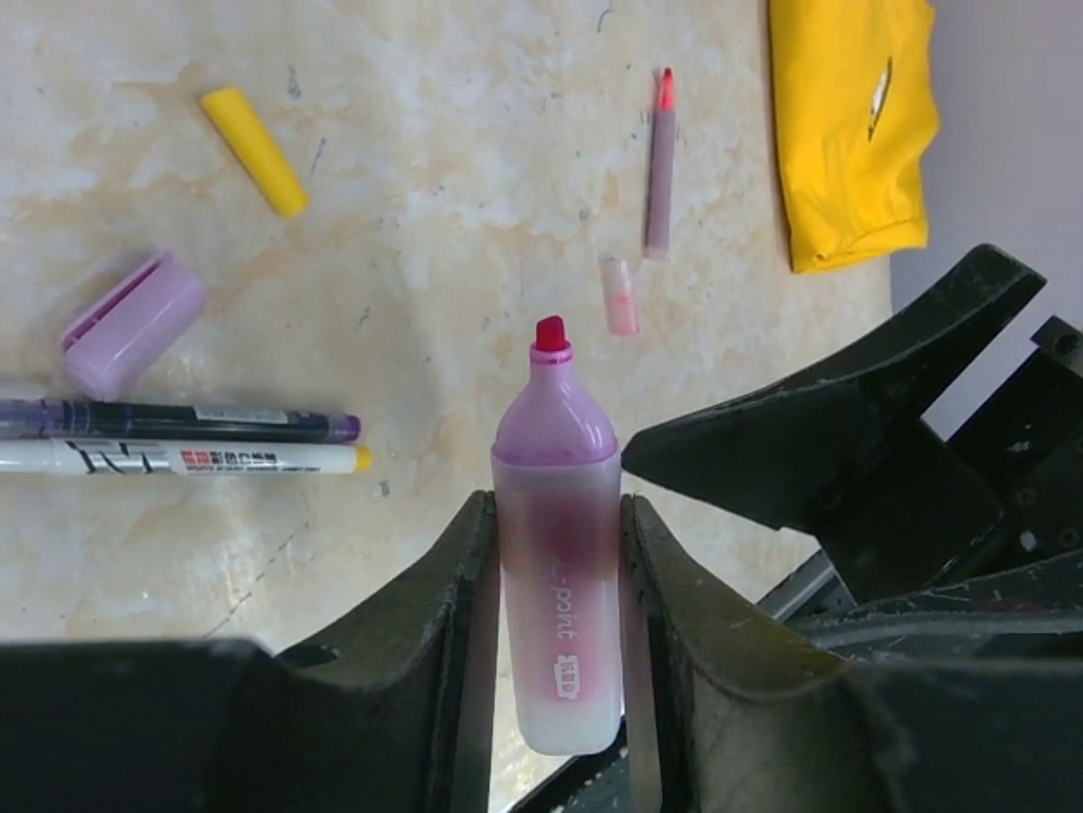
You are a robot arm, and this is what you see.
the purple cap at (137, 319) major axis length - 4.0 cm
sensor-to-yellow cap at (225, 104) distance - 22.5 cm
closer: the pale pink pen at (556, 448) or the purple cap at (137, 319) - the pale pink pen
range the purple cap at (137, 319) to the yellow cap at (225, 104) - 7.4 cm
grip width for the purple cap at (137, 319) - 2.1 cm
